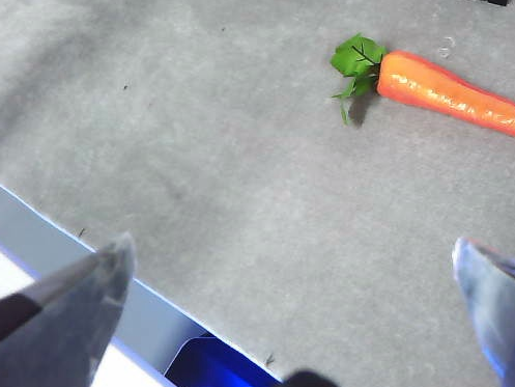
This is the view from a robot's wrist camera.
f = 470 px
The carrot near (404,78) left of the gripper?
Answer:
No
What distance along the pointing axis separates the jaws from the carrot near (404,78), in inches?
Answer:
10.1 in
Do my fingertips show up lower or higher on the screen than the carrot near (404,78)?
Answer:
Lower
